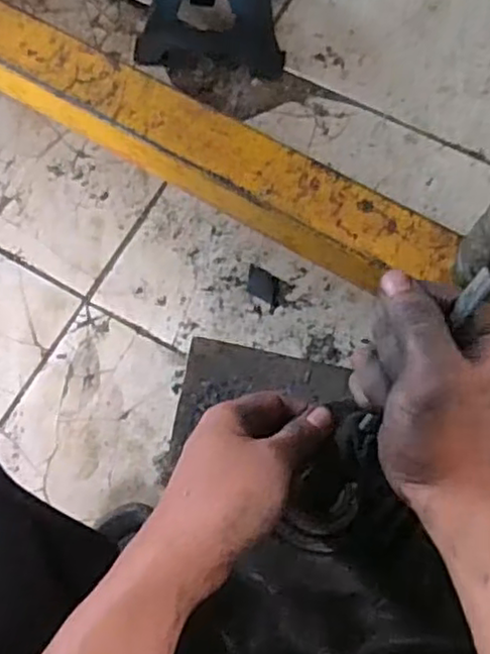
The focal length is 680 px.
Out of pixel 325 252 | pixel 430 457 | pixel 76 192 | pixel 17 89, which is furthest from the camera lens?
pixel 76 192

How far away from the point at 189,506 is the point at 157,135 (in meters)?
0.435

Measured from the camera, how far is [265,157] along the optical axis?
66.2cm

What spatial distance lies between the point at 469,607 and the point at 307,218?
405 mm

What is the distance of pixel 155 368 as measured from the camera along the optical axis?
77.0 centimetres

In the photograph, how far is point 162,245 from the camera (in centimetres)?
81.2

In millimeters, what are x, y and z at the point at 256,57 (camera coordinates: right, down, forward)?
(15, -353, 877)

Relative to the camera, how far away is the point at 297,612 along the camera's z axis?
438mm

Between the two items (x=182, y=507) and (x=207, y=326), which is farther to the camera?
(x=207, y=326)

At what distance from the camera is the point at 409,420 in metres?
0.318

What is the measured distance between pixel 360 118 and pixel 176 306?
33.6 cm

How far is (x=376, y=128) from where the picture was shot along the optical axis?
85.3 centimetres

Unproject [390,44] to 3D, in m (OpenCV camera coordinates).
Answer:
(0.189, -0.367, 0.877)

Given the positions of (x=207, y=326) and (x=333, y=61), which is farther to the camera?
(x=333, y=61)

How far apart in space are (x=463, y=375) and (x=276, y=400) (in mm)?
137

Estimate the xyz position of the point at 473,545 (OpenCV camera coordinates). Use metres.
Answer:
(0.104, 0.100, 0.315)

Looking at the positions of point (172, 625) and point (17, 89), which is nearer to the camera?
point (172, 625)

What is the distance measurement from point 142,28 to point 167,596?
0.778m

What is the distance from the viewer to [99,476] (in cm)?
73.7

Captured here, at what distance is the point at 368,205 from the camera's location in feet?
2.131

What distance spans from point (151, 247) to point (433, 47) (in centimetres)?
44.9

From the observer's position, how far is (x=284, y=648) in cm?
43.8

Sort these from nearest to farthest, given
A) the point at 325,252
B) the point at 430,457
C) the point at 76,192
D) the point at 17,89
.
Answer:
the point at 430,457
the point at 325,252
the point at 17,89
the point at 76,192
